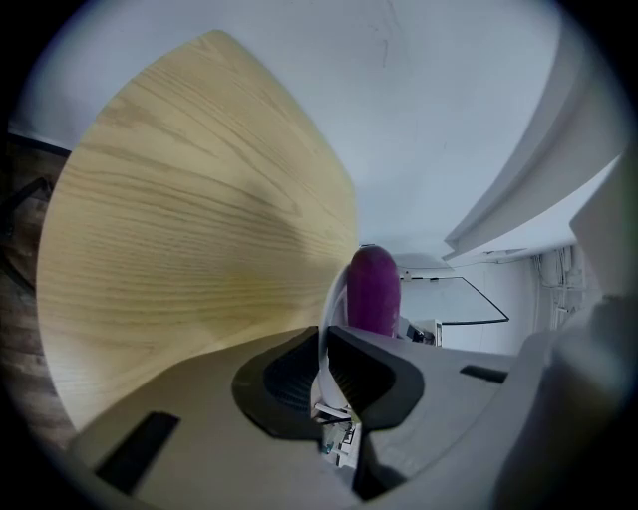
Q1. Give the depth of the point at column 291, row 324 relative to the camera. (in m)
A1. 0.211 meters

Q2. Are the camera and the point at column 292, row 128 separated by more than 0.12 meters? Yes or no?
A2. Yes

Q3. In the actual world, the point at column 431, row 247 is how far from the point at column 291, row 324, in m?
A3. 1.908 meters

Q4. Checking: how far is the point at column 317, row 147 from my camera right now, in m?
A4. 0.315 meters

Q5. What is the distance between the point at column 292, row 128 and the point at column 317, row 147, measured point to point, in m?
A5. 0.095 meters

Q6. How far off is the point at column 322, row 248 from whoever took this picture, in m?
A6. 0.310 meters

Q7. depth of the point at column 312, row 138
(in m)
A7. 0.295 meters

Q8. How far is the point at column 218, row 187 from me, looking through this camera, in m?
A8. 0.129 meters

